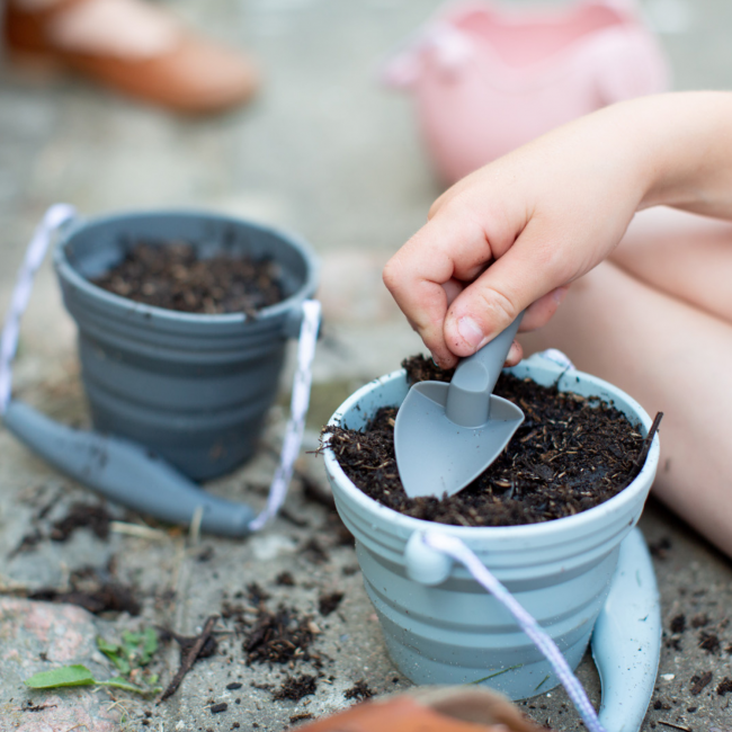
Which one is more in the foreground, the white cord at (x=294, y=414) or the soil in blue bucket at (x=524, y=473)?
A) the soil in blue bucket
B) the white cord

A) the soil in blue bucket

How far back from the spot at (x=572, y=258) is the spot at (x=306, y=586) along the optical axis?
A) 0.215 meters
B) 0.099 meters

B) 0.099 meters

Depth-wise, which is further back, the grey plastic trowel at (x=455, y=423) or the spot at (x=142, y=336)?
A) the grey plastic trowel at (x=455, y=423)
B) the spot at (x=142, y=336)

B) the spot at (x=142, y=336)

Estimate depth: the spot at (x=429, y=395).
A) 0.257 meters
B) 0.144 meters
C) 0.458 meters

C) 0.458 meters

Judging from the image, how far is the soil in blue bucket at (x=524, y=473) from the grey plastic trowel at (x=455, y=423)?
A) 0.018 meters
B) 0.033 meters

B) 0.033 meters

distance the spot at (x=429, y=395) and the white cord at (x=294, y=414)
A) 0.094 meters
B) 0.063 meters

A) 0.094 meters

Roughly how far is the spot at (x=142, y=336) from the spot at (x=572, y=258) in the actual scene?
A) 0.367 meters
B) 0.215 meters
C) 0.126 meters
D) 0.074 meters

B) 0.215 meters

